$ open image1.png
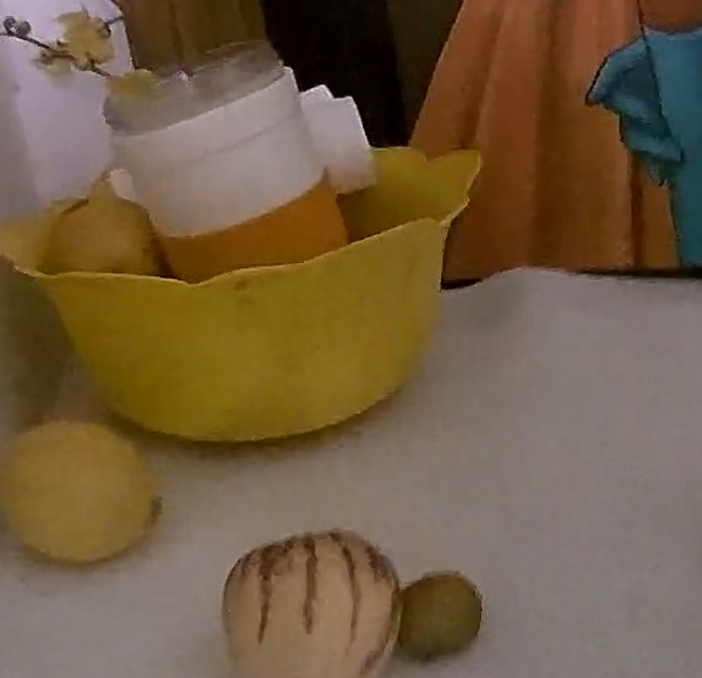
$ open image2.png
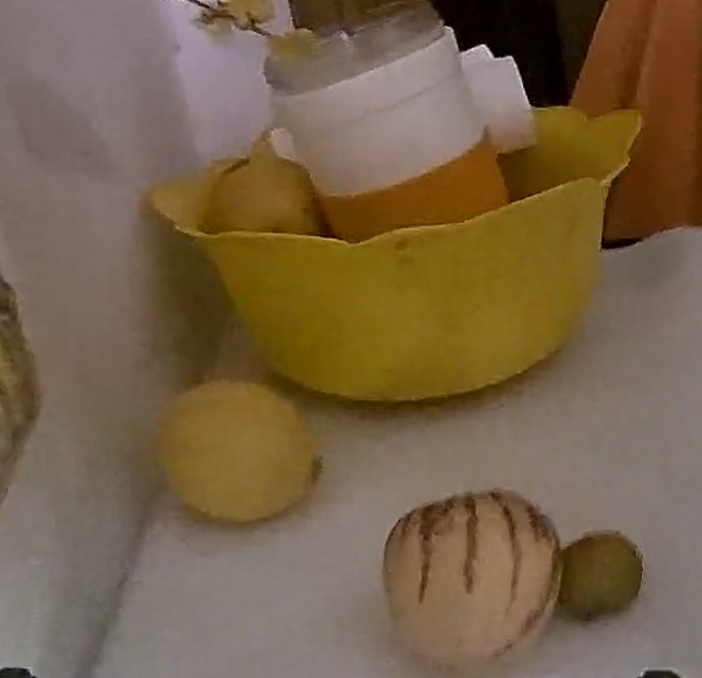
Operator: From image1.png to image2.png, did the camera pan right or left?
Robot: left
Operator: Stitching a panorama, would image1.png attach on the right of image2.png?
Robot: yes
